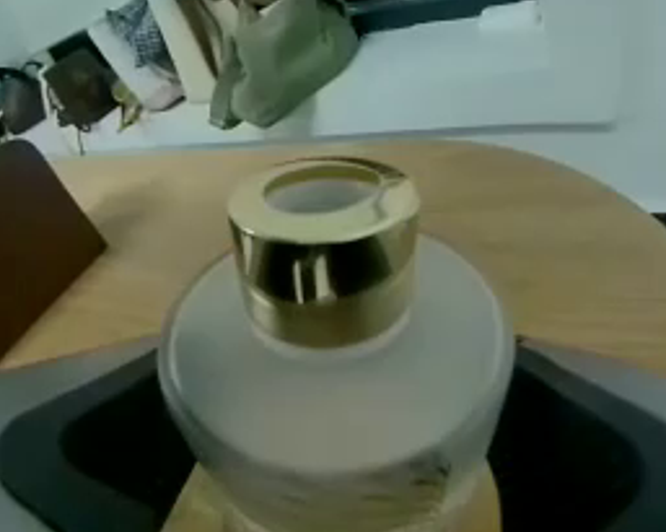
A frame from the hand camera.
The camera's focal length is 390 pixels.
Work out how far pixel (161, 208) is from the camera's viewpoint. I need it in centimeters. Around 35.2 centimeters.
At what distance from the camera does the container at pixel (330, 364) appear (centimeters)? Around 7.9 centimeters.
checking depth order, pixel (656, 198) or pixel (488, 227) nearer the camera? Pixel (488, 227).
